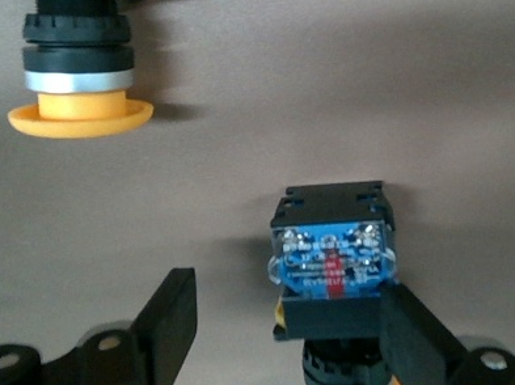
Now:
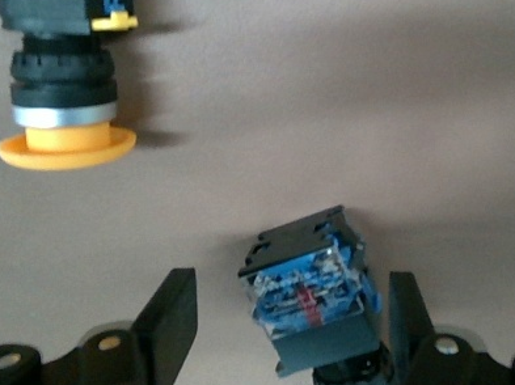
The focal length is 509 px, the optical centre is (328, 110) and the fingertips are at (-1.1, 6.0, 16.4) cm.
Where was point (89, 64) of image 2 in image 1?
[106, 27]
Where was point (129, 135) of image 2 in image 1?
[145, 106]
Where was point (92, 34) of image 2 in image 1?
out of view
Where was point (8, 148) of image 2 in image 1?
[20, 116]
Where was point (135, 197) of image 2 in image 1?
[150, 173]
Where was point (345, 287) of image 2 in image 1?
[379, 265]
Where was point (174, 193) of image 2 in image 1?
[192, 169]
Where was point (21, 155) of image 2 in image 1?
[33, 121]
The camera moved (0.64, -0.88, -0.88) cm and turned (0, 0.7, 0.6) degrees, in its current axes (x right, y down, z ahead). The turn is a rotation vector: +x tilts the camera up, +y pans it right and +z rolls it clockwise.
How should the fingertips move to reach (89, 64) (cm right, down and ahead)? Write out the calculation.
Match in image 1: (106, 27)
Lens distortion: small
With the camera's turn undone = (106, 27) rotated by (0, -0.7, -0.6) degrees = (98, 29)
Shift in y = 29 - 64 = -35 px
Pixels from centre = 29 - 110 = -81 px
Depth = (focal length · move down - pixels from centre · move ahead) / shift = (509 · (-0.88) - (-81) · (-0.88)) / (-35) = (-447.92 - 71.28) / (-35) = -519.2 / (-35) = 14.8 cm
Right of the camera = (x - centre x) · depth / focal length = (89 - 328) · 14.8 / 509 = -6.9 cm
Down from the camera = (y - centre y) · depth / focal length = (64 - 110) · 14.8 / 509 = -1.3 cm
Offset = (right, down, depth) - fingertips = (-6.9, -1.3, 14.8) - (-1.1, 6.0, 16.4) = (-5.8, -7.3, -1.6) cm
Between the fingers? no
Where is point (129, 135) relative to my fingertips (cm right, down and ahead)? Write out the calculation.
Match in image 1: (145, 106)
Lens distortion: small
With the camera's turn undone = (145, 106) rotated by (0, -0.7, -0.6) degrees = (138, 108)
Shift in y = 108 - 135 = -27 px
Pixels from centre = 108 - 110 = -2 px
Depth = (focal length · move down - pixels from centre · move ahead) / shift = (509 · (-0.88) - (-2) · (-0.88)) / (-27) = (-447.92 - 1.76) / (-27) = -449.68 / (-27) = 16.7 cm
Right of the camera = (x - centre x) · depth / focal length = (129 - 328) · 16.7 / 509 = -6.5 cm
Down from the camera = (y - centre y) · depth / focal length = (135 - 110) · 16.7 / 509 = 0.8 cm
Offset = (right, down, depth) - fingertips = (-6.5, 0.8, 16.7) - (-1.1, 6.0, 16.4) = (-5.4, -5.2, 0.3) cm
Between the fingers? no
